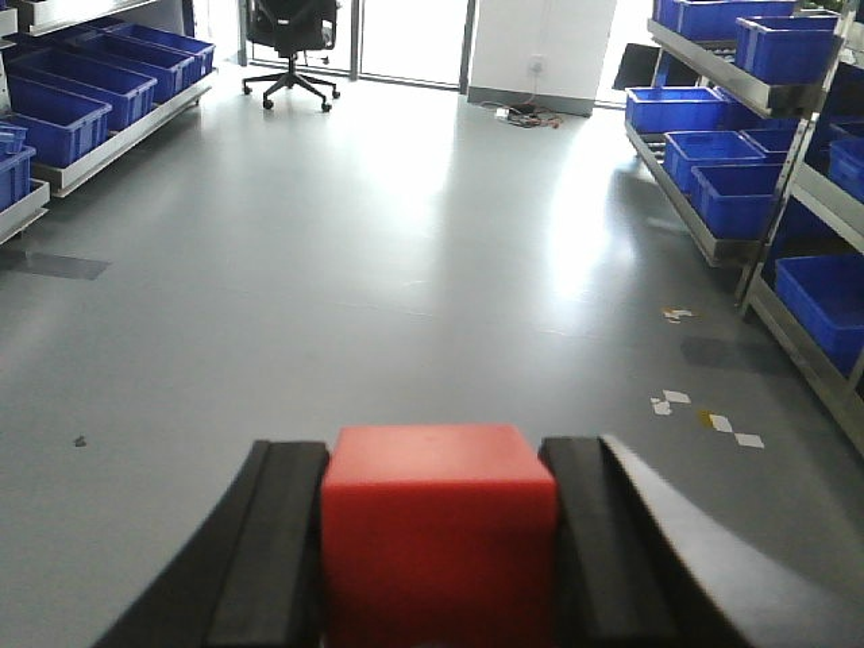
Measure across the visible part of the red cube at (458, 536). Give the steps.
True size ~ 3.1 cm
Edge pixels: (323, 536), (552, 536)
Size in the image = 552 - 323 = 229 px
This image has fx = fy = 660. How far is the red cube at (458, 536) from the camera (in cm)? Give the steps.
Depth = focal length * true size / size in the image = 660 * 3.1 / 229 = 8.9 cm
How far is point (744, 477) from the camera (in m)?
1.650
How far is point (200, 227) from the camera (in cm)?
254.2
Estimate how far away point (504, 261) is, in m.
2.566
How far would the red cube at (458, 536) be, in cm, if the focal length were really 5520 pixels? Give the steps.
Depth = focal length * true size / size in the image = 5520 * 3.1 / 229 = 74.7 cm
